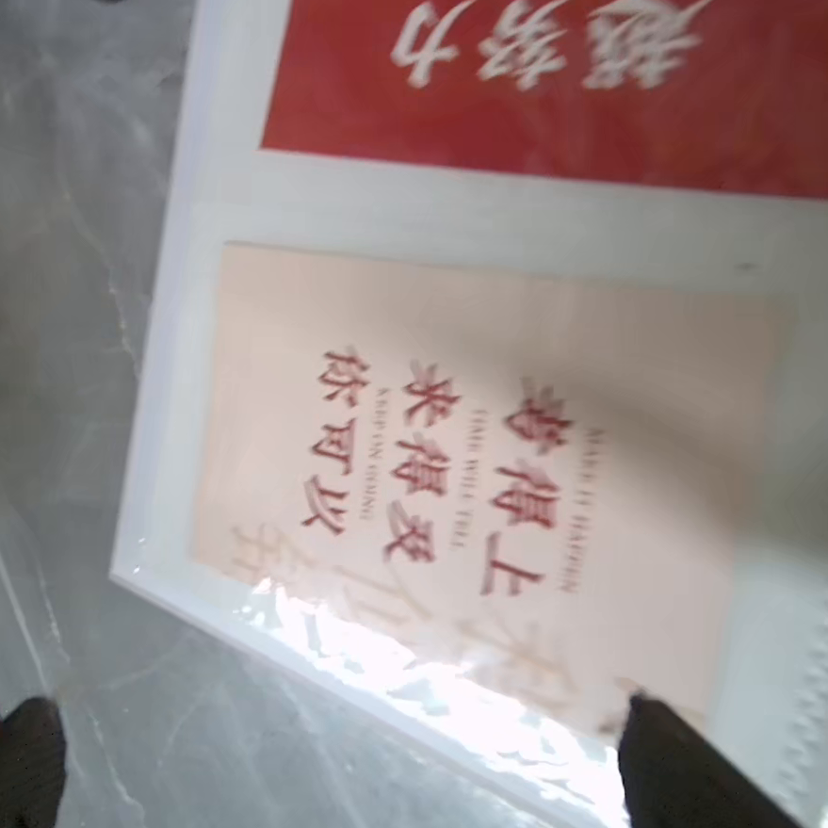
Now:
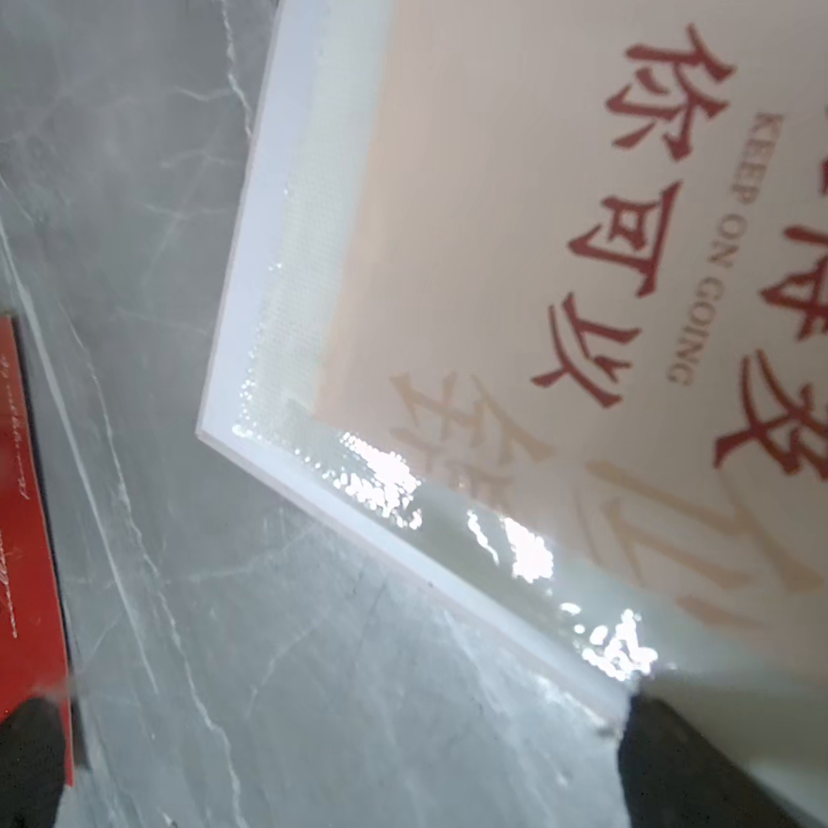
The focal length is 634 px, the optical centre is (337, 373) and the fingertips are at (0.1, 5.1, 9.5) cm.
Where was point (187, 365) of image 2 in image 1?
[101, 530]
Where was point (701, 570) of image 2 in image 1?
[386, 618]
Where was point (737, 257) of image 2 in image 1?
[381, 455]
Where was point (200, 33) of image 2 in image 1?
[101, 311]
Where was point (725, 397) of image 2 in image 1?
[385, 525]
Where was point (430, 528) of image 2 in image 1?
[260, 618]
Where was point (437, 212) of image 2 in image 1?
[247, 428]
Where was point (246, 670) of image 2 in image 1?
[153, 748]
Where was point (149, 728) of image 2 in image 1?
[79, 818]
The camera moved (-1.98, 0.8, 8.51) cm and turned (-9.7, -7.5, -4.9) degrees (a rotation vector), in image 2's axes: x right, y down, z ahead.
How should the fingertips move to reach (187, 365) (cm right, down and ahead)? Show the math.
Match in image 1: (101, 530)
Lens distortion: small, but non-square pixels can throw off triangulation
Depth by eye ≈ 16.0 cm
Right of the camera = (x − centre x) × depth ÷ focal length = (187 − 337) × 16.0 ÷ 634 = -3.8 cm
Down from the camera = (y − centre y) × depth ÷ focal length = (365 − 373) × 16.0 ÷ 634 = -0.2 cm
Offset = (right, down, depth) − fingertips = (-3.8, -0.2, 16.0) − (0.1, 5.1, 9.5) = (-3.9, -5.3, 6.5) cm
Would closing now pinch that exact spot? no
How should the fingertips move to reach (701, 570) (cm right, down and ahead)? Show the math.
Match in image 1: (386, 618)
Lens distortion: small
Without the rotation = (386, 618) rotated by (9.7, 7.5, 4.9) degrees = (450, 511)
Parallax in x = 450 − 701 = -251 px
Pixels from centre = 450 − 337 = 113 px
Depth = (focal length × move right − pixels from centre × move ahead) ÷ parallax = (634 × (-1.98) − 113 × 8.51) ÷ (-251) = (-1255.32 − 961.63) ÷ (-251) = -2216.95 ÷ (-251) = 8.8 cm
Right of the camera = (x − centre x) × depth ÷ focal length = (701 − 337) × 8.8 ÷ 634 = 5.1 cm
Down from the camera = (y − centre y) × depth ÷ focal length = (570 − 373) × 8.8 ÷ 634 = 2.7 cm
Offset = (right, down, depth) − fingertips = (5.1, 2.7, 8.8) − (0.1, 5.1, 9.5) = (5.0, -2.4, -0.7) cm
Would closing now pinch that exact spot? no
